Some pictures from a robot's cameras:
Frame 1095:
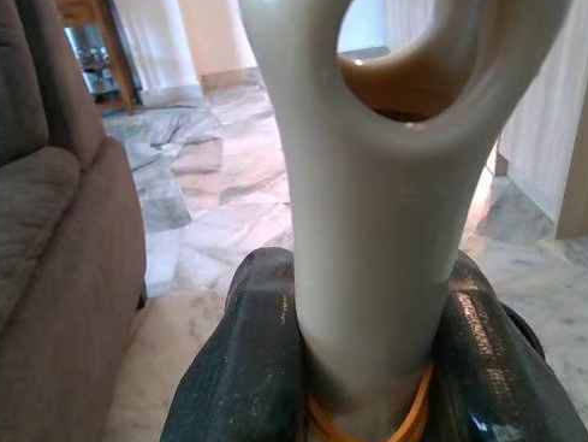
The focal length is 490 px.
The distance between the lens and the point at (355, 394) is 66 millimetres.
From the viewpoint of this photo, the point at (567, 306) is 1132 millimetres away.
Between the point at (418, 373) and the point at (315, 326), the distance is 17 millimetres.
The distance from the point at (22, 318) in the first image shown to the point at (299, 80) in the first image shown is 700 millimetres.
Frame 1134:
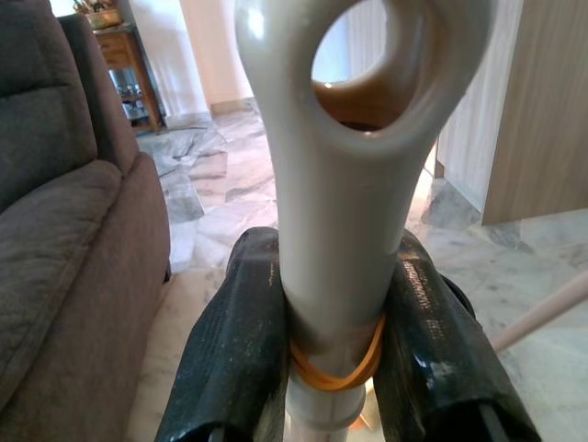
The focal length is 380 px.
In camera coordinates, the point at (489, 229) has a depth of 1368 millimetres.
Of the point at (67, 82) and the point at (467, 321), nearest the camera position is the point at (467, 321).
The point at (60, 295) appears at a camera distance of 578 millimetres.
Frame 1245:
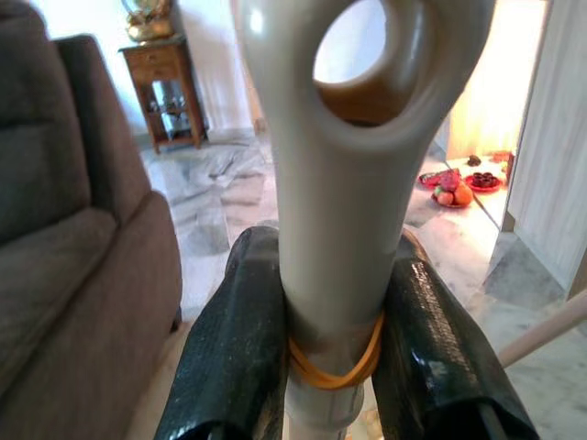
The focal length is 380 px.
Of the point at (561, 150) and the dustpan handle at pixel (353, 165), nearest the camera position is the dustpan handle at pixel (353, 165).
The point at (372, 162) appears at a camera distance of 62 millimetres.
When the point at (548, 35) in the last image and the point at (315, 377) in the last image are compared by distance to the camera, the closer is the point at (315, 377) in the last image.
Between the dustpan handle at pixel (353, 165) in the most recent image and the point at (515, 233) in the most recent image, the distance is 1525 millimetres.
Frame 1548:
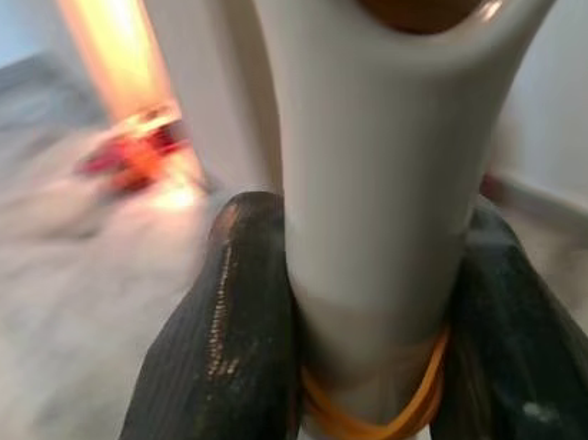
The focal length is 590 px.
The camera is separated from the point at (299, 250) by 66 millimetres.
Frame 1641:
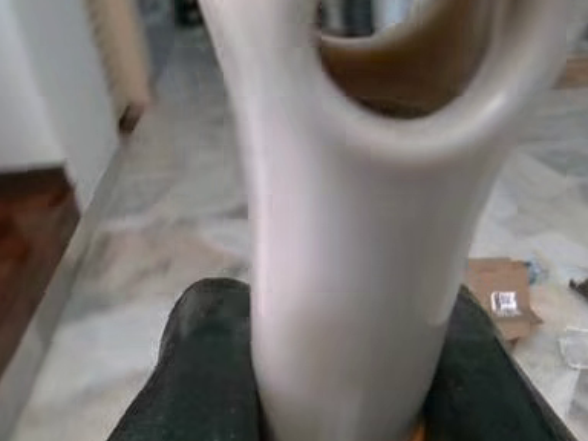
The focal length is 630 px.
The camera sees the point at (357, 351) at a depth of 61 millimetres.
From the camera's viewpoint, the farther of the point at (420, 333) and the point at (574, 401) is the point at (574, 401).
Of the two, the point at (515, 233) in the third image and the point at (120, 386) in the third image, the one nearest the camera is the point at (120, 386) in the third image.
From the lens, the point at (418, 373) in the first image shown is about 66 millimetres away.
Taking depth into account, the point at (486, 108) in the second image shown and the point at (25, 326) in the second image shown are 1360 millimetres apart.
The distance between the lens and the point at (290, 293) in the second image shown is 66 millimetres.
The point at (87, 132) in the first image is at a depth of 1038 millimetres.
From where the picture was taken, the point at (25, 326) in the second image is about 497 millimetres away.
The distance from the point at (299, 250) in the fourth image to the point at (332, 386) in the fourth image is 18 millimetres.
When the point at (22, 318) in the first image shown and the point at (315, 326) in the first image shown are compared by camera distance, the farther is the point at (22, 318) in the first image shown.
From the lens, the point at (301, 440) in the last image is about 66 millimetres away.
